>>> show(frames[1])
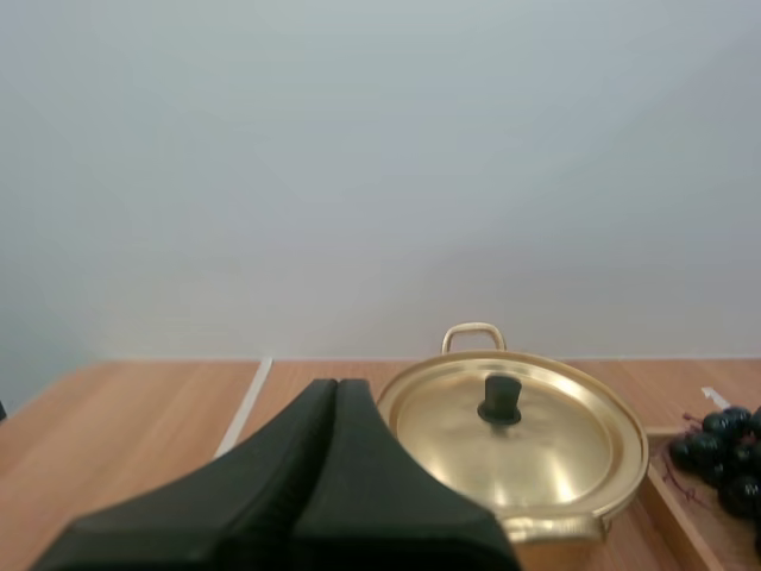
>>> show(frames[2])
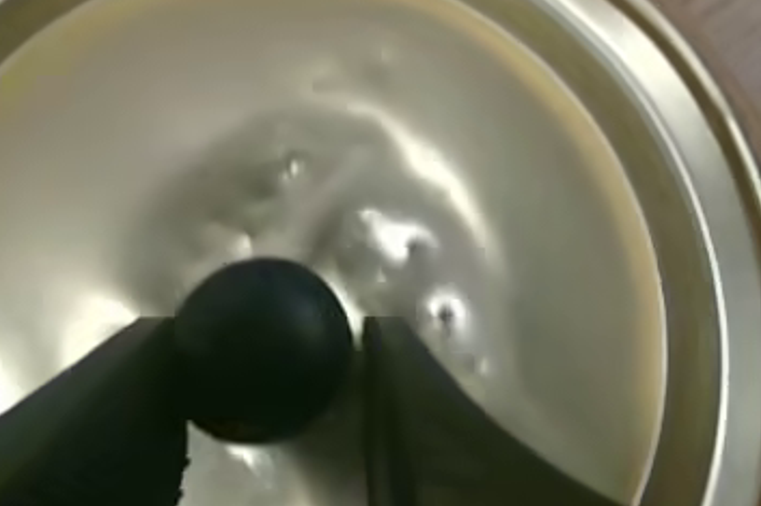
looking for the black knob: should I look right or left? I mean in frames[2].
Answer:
left
